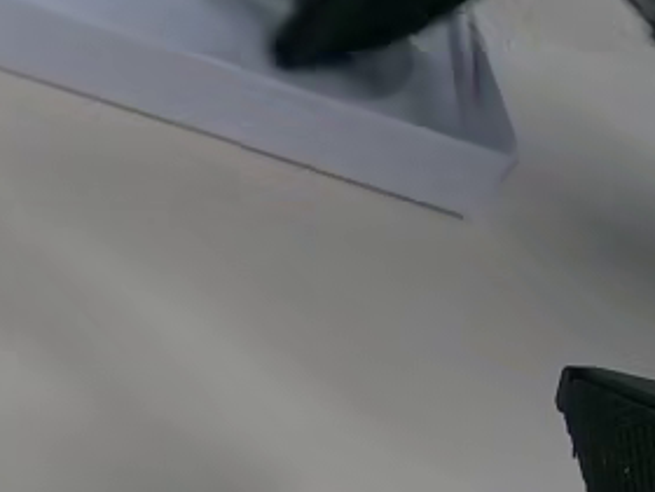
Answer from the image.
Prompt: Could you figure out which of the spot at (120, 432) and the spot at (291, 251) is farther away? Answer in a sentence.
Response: Between the spot at (291, 251) and the spot at (120, 432), the one that lies farther from the camera is the spot at (291, 251).

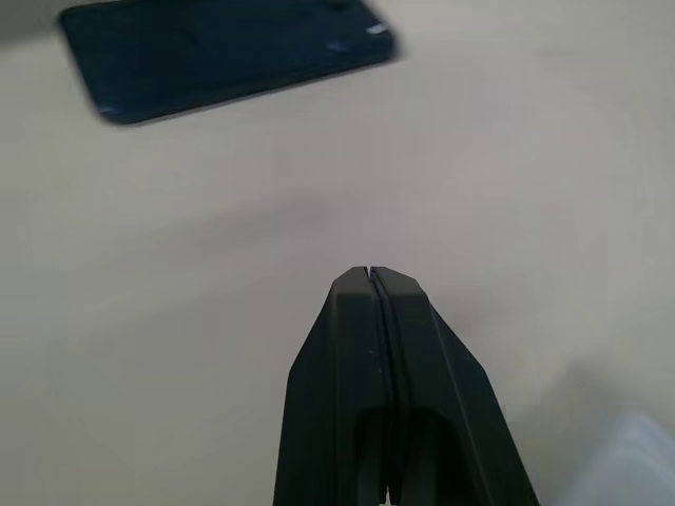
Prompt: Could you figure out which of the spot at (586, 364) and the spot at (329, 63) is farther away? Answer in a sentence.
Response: Between the spot at (329, 63) and the spot at (586, 364), the one that lies farther from the camera is the spot at (329, 63).

